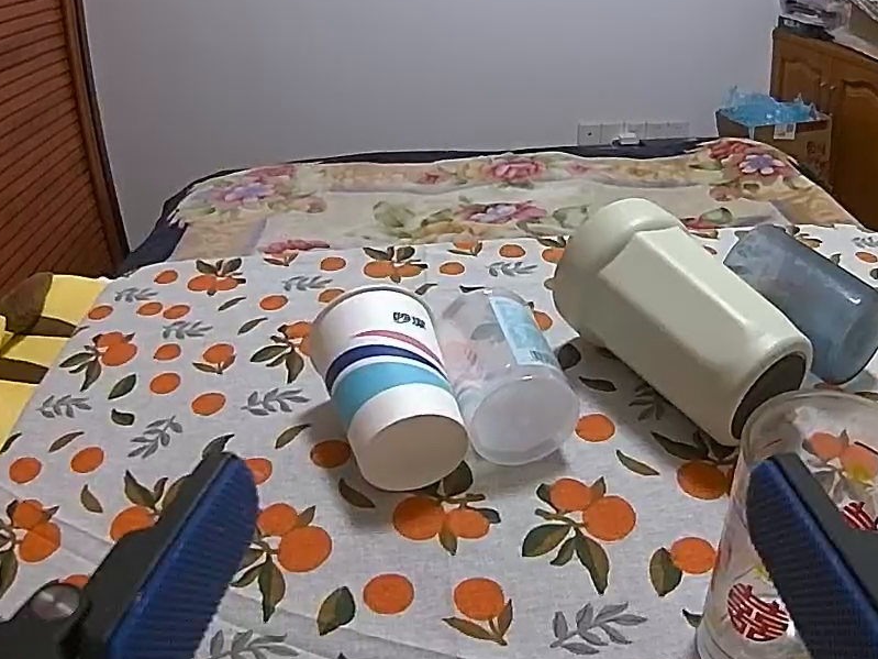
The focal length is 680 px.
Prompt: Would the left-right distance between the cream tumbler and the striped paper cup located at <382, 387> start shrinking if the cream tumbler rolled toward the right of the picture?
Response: no

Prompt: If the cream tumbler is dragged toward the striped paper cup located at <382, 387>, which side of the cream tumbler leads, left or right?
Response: left

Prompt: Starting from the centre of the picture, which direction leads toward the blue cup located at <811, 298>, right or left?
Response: right

